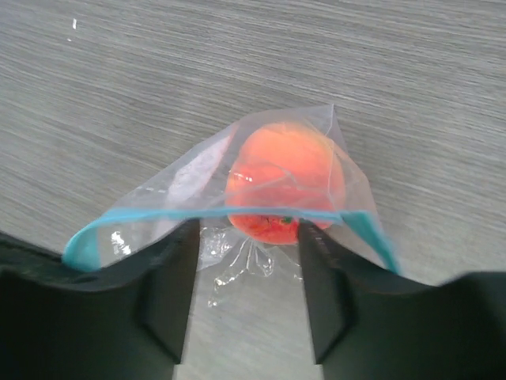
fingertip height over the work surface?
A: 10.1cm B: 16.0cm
A
